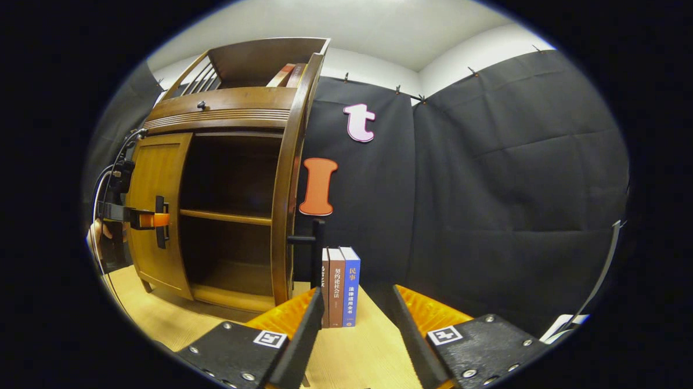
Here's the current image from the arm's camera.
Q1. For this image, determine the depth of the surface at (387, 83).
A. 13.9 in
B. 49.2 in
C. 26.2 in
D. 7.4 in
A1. B

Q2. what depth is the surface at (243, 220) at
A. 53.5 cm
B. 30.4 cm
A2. B

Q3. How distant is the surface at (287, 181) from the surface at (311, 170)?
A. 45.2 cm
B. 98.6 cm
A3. A

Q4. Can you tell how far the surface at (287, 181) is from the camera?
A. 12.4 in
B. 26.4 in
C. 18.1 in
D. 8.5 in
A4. A

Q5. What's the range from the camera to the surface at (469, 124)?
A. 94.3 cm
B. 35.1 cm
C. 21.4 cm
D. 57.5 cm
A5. D

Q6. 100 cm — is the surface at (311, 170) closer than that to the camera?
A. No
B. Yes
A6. B

